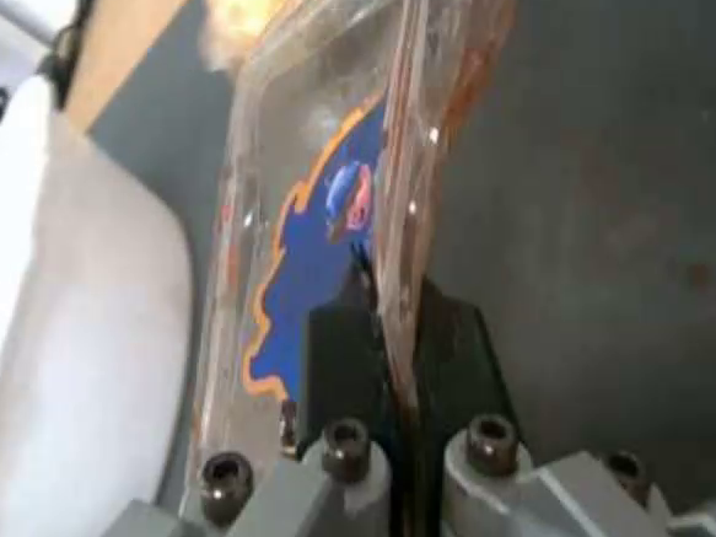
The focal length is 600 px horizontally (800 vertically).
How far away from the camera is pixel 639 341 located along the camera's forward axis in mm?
143

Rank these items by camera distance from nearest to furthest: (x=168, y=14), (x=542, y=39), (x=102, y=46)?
(x=542, y=39), (x=168, y=14), (x=102, y=46)

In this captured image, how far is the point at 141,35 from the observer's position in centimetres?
53.4

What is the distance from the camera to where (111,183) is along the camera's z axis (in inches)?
11.40

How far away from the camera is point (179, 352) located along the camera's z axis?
28.0 cm

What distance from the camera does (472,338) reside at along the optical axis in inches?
4.49

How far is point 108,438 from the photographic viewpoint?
0.800 ft

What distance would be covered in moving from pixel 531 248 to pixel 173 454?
18.1 centimetres

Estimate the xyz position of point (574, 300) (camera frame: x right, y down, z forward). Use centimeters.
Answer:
(5.6, 0.6, 15.7)

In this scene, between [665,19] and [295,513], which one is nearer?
[295,513]

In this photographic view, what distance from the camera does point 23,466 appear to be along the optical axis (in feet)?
0.71

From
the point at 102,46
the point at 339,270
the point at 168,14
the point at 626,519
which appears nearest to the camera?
the point at 626,519

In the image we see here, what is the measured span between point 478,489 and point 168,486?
8.56 inches

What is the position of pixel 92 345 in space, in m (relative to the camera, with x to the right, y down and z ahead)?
(-0.109, 0.024, 0.241)

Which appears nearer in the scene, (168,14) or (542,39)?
(542,39)

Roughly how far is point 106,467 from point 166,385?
3.8cm

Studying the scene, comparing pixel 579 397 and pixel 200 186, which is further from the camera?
pixel 200 186

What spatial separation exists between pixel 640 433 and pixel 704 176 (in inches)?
1.85

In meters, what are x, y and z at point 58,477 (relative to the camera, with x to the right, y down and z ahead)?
(-0.119, 0.062, 0.229)

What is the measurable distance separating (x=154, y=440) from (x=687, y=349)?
211mm

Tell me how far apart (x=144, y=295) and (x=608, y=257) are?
19.9 centimetres

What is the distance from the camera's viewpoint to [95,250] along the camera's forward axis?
253mm

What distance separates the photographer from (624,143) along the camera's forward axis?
6.26 inches
